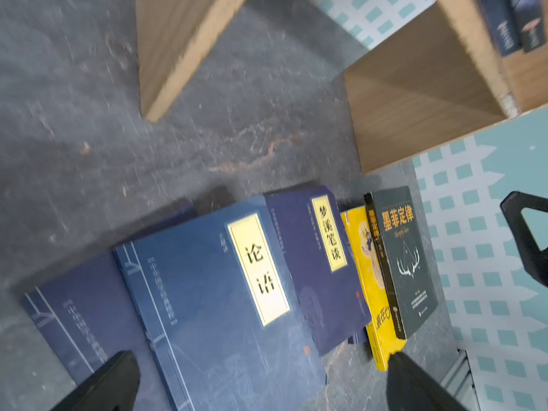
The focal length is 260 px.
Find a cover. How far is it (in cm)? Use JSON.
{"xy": [207, 275], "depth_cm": 21.6}
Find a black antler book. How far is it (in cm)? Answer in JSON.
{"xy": [392, 214], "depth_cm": 42.8}
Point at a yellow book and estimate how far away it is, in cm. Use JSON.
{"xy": [382, 335], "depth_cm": 36.8}
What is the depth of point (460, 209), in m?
0.64
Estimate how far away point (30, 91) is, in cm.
18.6
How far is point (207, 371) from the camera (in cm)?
20.3
